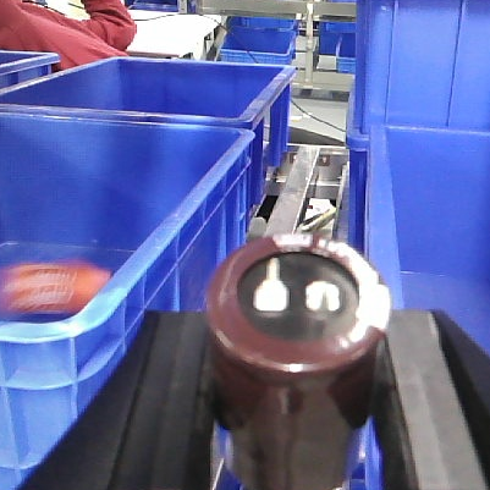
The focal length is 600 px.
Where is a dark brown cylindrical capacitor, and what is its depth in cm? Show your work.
Location: (297, 304)
Endpoints: (211, 350), (372, 384)
Size in pixels = sqrt((372 - 211)^2 + (384 - 350)^2) = 165 px
True size ≈ 2.7 cm
Distance = focal length * true size / size in pixels = 600 * 2.7 / 165 = 9.8 cm
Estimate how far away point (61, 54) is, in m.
1.263
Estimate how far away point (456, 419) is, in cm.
8.6
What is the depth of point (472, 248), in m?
0.647
